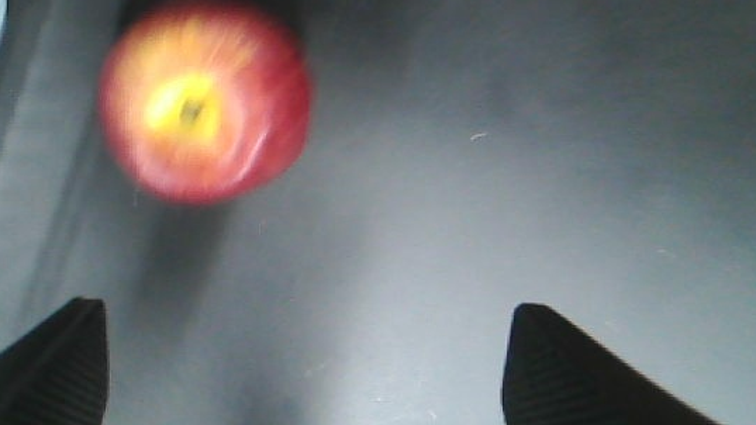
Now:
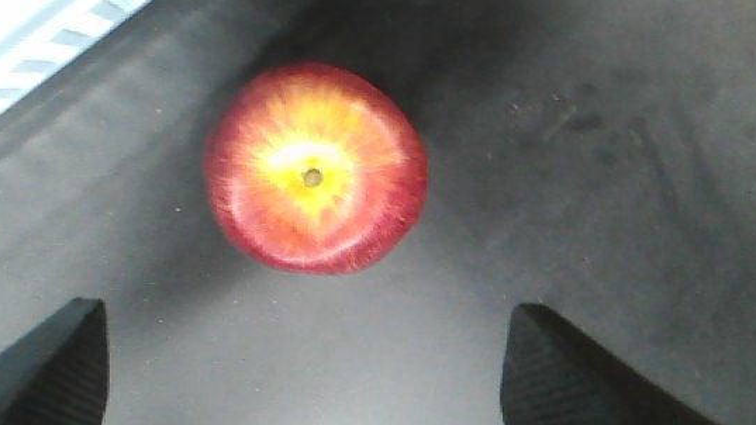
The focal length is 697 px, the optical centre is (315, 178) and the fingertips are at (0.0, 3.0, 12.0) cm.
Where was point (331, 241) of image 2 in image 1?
[242, 152]
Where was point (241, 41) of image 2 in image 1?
[97, 27]
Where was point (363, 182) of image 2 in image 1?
[236, 85]
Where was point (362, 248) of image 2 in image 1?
[270, 142]
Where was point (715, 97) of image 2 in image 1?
out of view
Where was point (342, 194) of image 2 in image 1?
[226, 107]
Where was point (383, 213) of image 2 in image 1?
[269, 101]
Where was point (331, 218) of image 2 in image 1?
[231, 132]
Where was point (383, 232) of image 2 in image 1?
[280, 117]
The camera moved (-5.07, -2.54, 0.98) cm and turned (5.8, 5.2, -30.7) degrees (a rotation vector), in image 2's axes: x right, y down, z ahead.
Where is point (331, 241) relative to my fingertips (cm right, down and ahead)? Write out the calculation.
In image 1: (242, 152)
Lens distortion: small
Corrected for the turn = (242, 152) rotated by (-5.8, -5.2, 30.7) degrees = (186, 169)
Shift in x = 186 − 331 = -145 px
Pixels from centre = 186 − 315 = -129 px
Depth = (focal length × move right − pixels from centre × move ahead) / shift = (697 × (-5.07) − (-129) × 0.98) / (-145) = (-3533.79 − (-126.42)) / (-145) = -3407.37 / (-145) = 23.5 cm
Right of the camera = (x − centre x) × depth / focal length = (331 − 315) × 23.5 / 697 = 0.5 cm
Down from the camera = (y − centre y) × depth / focal length = (241 − 178) × 23.5 / 697 = 2.1 cm
From the fingertips = (right, down, depth) − fingertips = (0.5, 2.1, 23.5) − (0.0, 3.0, 12.0) = (0.5, -0.9, 11.5) cm
Is that point where the fingertips would close? no
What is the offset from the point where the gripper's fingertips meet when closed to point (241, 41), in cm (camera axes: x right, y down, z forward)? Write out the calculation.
In image 1: (97, 27)
Lens distortion: small
Corrected for the turn = (97, 27) rotated by (-5.8, -5.2, 30.7) degrees = (126, -13)
Shift in x = 126 − 241 = -115 px
Pixels from centre = 126 − 315 = -189 px
Depth = (focal length × move right − pixels from centre × move ahead) / shift = (697 × (-5.07) − (-189) × 0.98) / (-115) = (-3533.79 − (-185.22)) / (-115) = -3348.57 / (-115) = 29.1 cm
Right of the camera = (x − centre x) × depth / focal length = (241 − 315) × 29.1 / 697 = -3.1 cm
Down from the camera = (y − centre y) × depth / focal length = (41 − 178) × 29.1 / 697 = -5.7 cm
From the fingertips = (right, down, depth) − fingertips = (-3.1, -5.7, 29.1) − (0.0, 3.0, 12.0) = (-3.1, -8.7, 17.1) cm
Is that point where the fingertips would close? no
